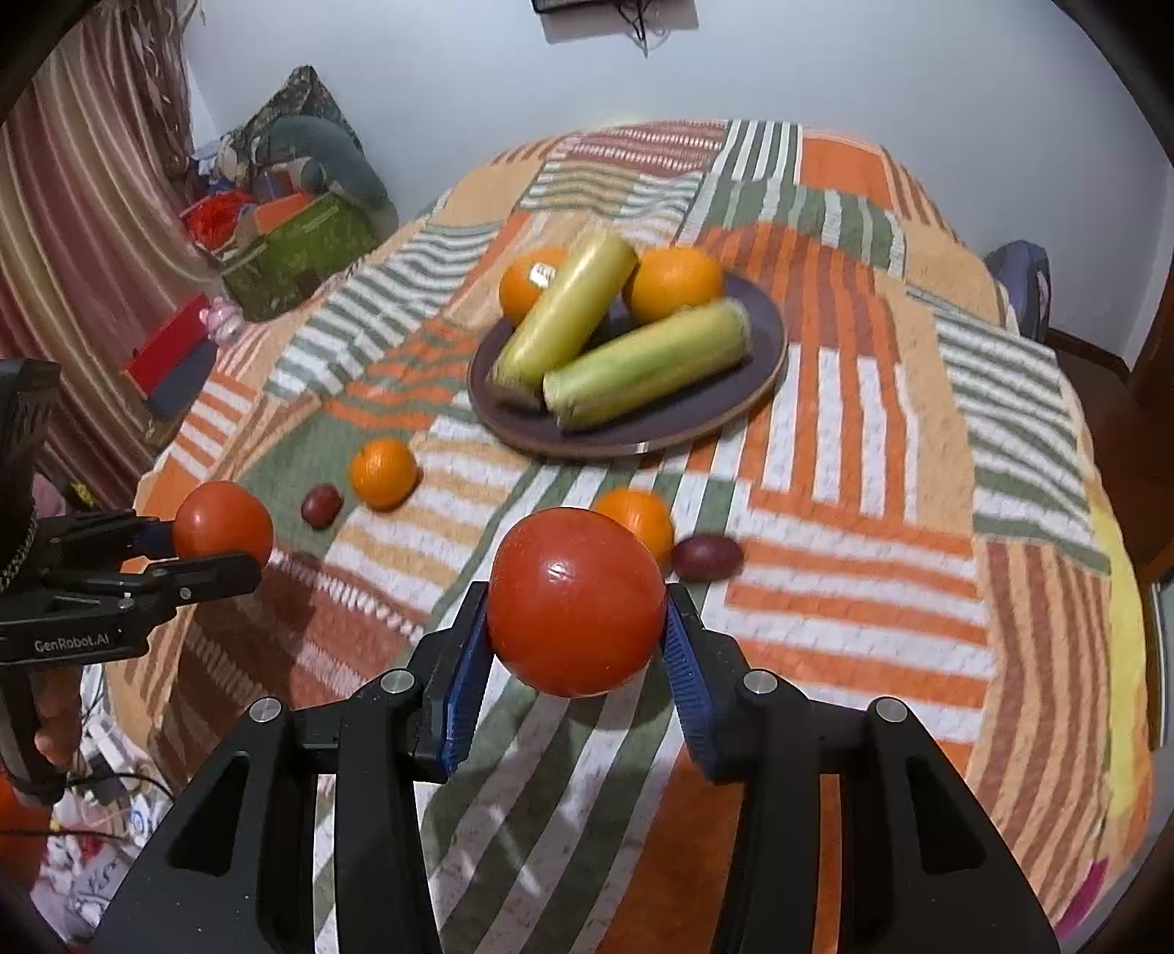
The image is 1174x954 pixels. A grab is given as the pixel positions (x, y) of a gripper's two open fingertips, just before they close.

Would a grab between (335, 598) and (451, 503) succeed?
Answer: No

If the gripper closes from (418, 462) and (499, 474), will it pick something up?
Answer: No

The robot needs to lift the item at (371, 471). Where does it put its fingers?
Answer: [[346, 514], [432, 448]]

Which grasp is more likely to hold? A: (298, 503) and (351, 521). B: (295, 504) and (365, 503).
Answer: A

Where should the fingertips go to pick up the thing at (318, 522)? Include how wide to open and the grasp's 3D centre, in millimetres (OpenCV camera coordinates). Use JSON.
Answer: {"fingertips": [[301, 541], [346, 478]], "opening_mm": 48, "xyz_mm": [-145, 13, 235]}

